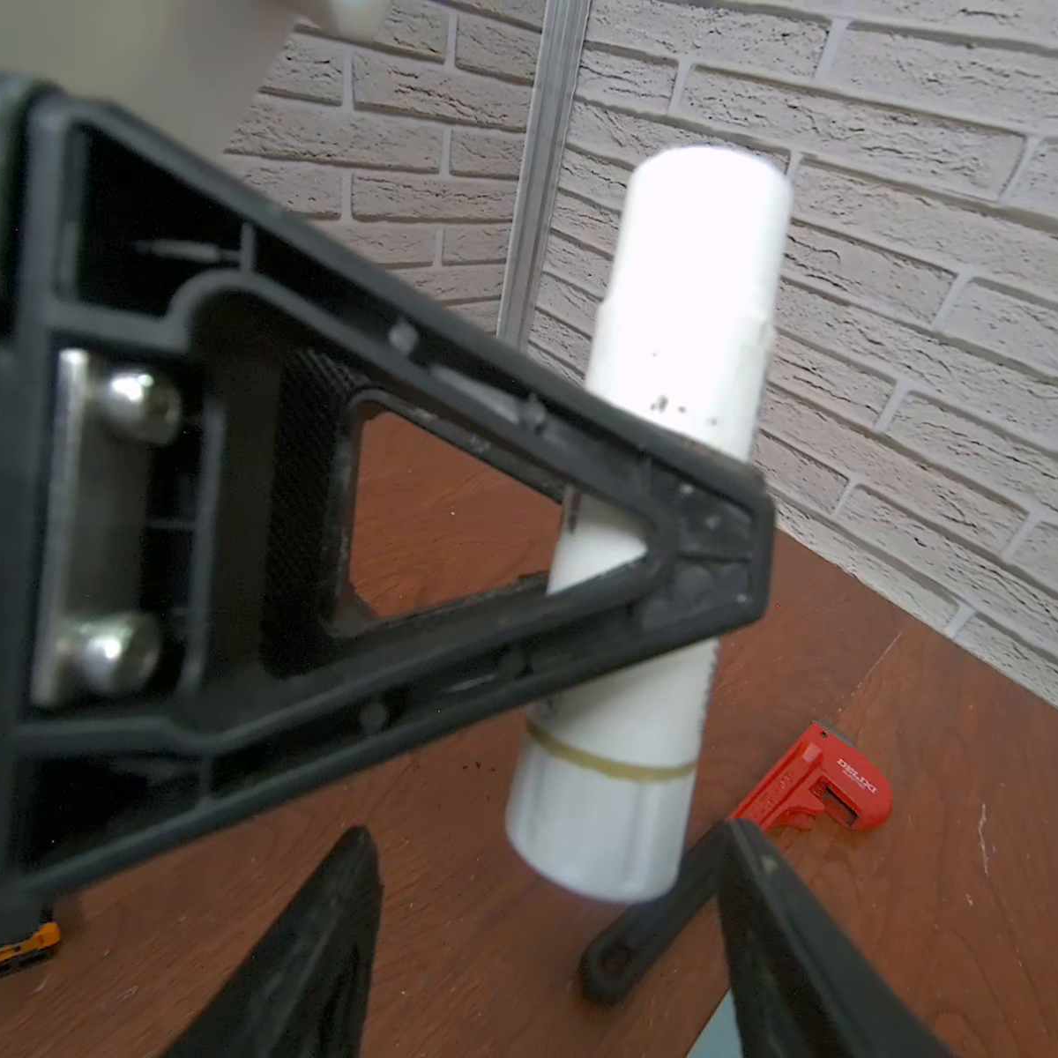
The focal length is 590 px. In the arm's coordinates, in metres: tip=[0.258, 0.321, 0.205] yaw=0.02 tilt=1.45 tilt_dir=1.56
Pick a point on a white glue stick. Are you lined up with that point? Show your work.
White glue stick: at (680, 358)
Going straight down, the gripper lands at: (540, 855)
Error right in the picture ≈ 0.005 m
Error up in the picture ≈ 0.022 m
Picture right, in the arm's axes = (cos(yaw), sin(yaw)) = (cos(0.02), sin(0.02)) = (1.000, 0.020)
Picture up, in the arm's axes = (-sin(yaw), cos(yaw)) = (-0.020, 1.000)
Move = error right × picture right + error up × picture up = 0.005 × (1.000, 0.020) + 0.022 × (-0.020, 1.000) = (0.005, 0.022) m
New position = tip + move = (0.258, 0.321) + (0.005, 0.022) = (0.263, 0.343) m
Distance to move = √(0.005² + 0.022²) = 0.023 m
Lined up (within 0.02 m)? 0.023 ≥ 0.02, so no
